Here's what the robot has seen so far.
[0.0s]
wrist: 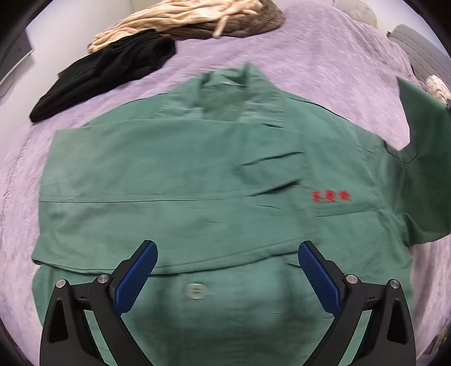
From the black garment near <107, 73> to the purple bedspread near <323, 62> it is twenty-one inches.
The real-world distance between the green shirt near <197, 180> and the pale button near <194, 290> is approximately four inches.
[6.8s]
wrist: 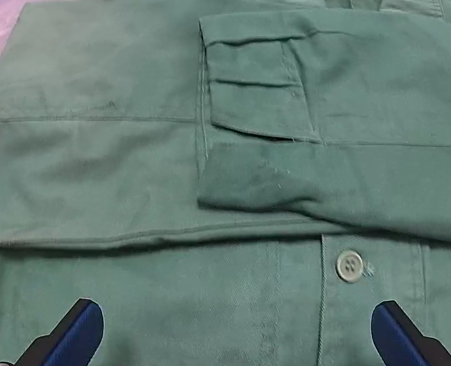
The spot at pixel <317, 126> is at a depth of seven inches.
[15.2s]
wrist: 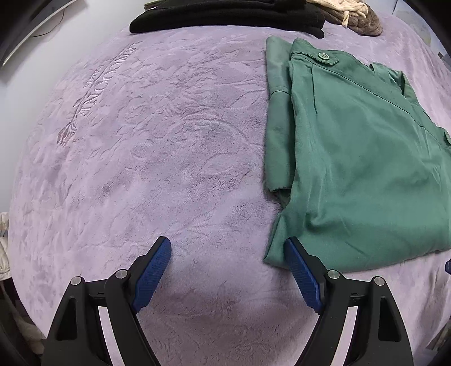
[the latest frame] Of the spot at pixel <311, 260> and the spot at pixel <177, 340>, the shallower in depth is the spot at pixel <311, 260>.
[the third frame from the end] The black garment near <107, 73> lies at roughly nine inches from the camera.
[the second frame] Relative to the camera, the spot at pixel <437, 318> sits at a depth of five inches.
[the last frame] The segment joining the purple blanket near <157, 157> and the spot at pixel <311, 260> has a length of six inches.
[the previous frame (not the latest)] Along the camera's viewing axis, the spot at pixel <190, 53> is eight inches out.
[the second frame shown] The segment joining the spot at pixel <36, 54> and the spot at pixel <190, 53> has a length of four inches.
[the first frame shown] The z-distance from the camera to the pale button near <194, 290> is five inches.
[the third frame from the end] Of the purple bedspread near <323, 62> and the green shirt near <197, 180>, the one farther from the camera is the purple bedspread.
